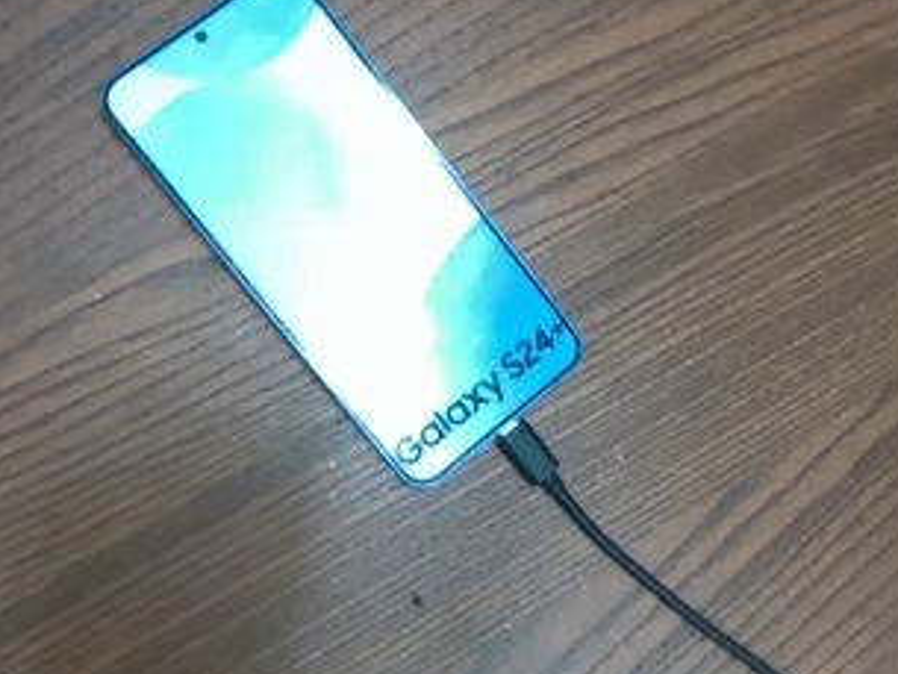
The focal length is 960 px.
the phone est. width	7.6 centimeters.
true length of the phone	15.7 centimeters.
range to the phone	30.0 centimeters.
